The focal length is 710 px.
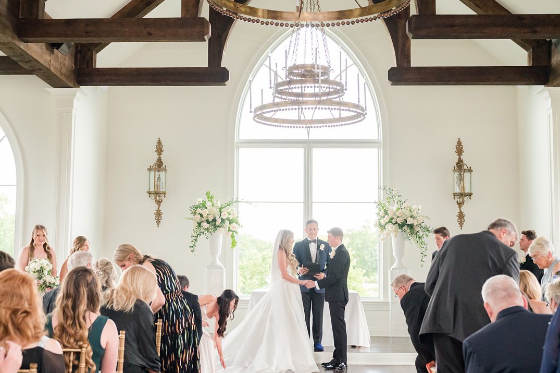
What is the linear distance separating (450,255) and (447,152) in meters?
6.14

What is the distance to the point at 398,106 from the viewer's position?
1069 cm

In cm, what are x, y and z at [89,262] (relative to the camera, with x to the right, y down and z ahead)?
(-142, 57, 531)

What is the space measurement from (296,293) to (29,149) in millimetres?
4230

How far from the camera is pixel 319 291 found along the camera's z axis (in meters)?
8.65

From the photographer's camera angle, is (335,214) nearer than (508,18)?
No

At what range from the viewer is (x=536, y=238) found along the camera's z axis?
23.7ft

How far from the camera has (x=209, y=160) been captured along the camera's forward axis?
35.5ft

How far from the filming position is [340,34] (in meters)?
10.9

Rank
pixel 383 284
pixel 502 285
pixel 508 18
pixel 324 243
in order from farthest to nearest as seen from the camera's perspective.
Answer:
pixel 383 284, pixel 324 243, pixel 508 18, pixel 502 285

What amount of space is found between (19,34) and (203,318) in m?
3.44

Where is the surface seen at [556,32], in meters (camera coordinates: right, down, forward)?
(2.67, -1.49, 6.76)

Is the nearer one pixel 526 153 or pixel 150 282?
pixel 150 282

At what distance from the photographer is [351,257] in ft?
36.0

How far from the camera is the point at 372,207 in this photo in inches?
430

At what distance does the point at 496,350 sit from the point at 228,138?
808cm

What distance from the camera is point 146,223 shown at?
1077 cm

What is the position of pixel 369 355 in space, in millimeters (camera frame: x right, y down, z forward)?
(1069, 2011, 8448)

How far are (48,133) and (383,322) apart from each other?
5444mm

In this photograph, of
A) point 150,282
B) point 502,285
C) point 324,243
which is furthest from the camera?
point 324,243

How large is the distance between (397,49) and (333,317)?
3305 mm

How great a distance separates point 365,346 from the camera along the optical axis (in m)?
8.97

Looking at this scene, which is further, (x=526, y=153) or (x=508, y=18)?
(x=526, y=153)
